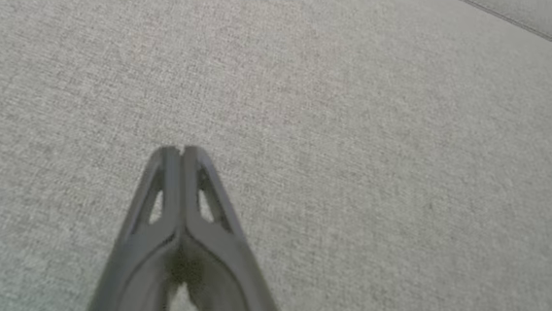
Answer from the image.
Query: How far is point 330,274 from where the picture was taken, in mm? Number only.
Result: 161
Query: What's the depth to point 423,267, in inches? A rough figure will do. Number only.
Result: 7
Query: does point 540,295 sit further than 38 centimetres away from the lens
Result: no
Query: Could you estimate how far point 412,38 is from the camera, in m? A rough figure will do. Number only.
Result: 0.30
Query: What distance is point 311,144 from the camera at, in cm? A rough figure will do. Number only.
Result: 19
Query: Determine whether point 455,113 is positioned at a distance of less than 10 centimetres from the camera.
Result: no
